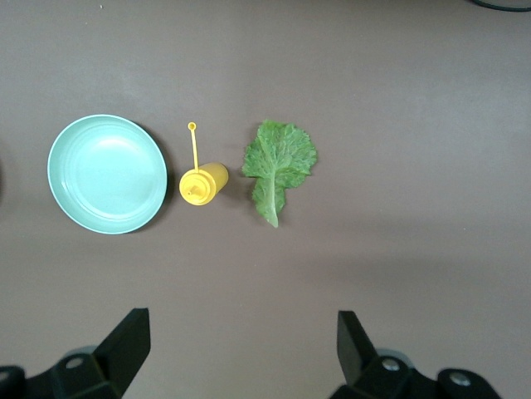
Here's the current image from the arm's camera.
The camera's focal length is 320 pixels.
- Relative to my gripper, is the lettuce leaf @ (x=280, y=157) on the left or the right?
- Right
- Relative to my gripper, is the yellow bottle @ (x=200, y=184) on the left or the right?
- Left
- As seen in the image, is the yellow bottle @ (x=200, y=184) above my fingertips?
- Yes
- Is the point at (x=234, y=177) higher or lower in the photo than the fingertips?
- Higher
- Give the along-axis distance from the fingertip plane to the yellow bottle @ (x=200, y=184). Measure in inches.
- 9.8 in
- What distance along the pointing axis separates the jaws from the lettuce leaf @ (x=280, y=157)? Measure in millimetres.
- 379 mm
